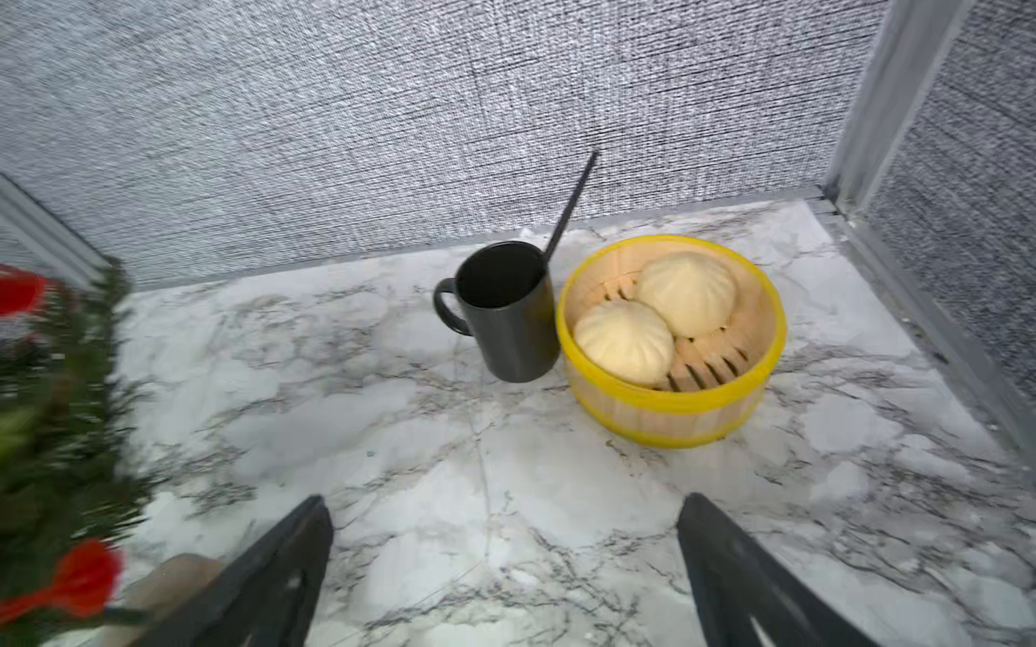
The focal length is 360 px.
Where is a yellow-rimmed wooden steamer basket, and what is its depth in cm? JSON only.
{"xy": [688, 412], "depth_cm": 23.5}
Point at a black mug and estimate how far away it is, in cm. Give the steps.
Position in the image: (502, 288)
Endpoints: (467, 257), (555, 360)
Size in pixels = √((555 - 467)² + (360 - 257)²) = 135 px
Actual size ≈ 11.9 cm
Depth = focal length · actual size / size in pixels = 360 · 11.9 / 135 = 31.7 cm
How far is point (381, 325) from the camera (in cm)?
45.2
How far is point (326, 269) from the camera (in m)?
0.574
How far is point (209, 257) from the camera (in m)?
0.628
